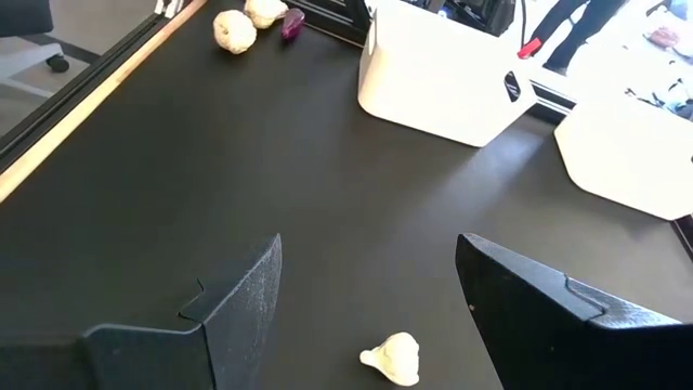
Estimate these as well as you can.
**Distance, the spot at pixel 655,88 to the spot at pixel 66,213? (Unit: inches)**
Roughly 150.3 inches in a straight line.

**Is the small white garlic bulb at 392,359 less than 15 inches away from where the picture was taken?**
yes

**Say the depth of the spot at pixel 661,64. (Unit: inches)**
114.7 inches, roughly.

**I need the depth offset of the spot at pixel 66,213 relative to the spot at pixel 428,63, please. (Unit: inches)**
Around -4.9 inches, I think.

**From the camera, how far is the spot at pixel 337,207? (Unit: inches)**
12.8 inches from the camera.

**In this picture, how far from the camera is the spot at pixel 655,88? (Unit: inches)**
Approximately 110.5 inches.

